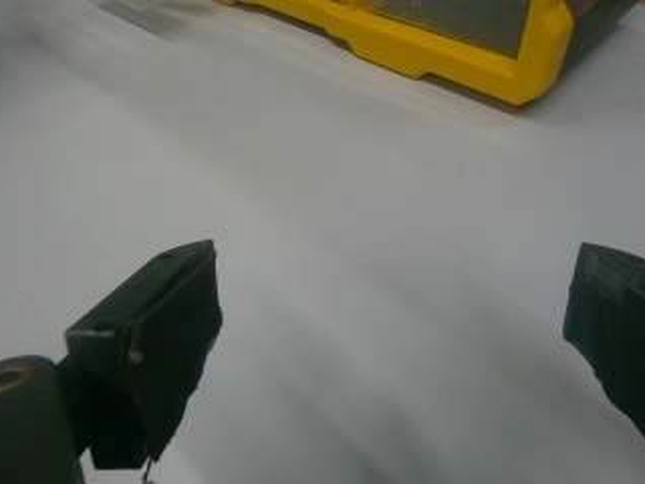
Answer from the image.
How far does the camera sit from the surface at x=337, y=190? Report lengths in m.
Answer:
0.212
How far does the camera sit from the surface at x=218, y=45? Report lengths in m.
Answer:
0.320
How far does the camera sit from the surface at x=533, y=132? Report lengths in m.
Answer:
0.225
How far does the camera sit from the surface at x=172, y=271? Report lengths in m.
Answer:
0.080
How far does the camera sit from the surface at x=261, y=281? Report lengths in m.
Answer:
0.183
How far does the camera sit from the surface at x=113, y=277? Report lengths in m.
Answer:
0.193
